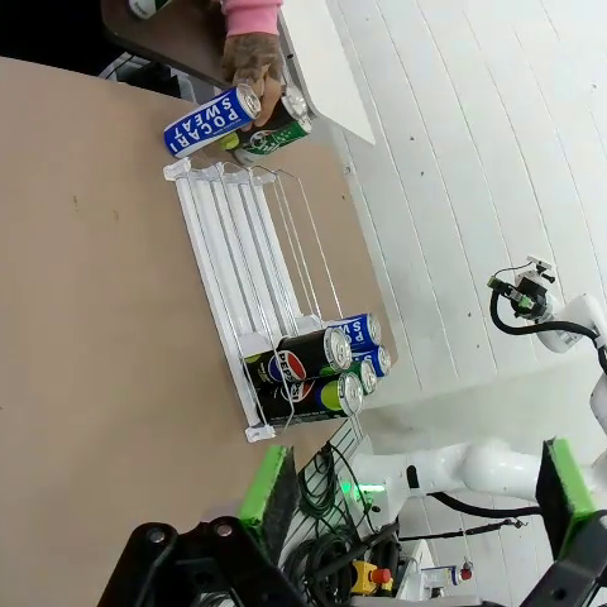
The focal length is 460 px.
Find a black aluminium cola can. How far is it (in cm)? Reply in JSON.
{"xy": [328, 397], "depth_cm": 54.9}
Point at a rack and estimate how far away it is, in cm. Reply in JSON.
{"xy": [223, 196], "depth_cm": 64.3}
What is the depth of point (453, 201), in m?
1.918
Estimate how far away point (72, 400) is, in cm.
36.3
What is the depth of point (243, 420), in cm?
58.8
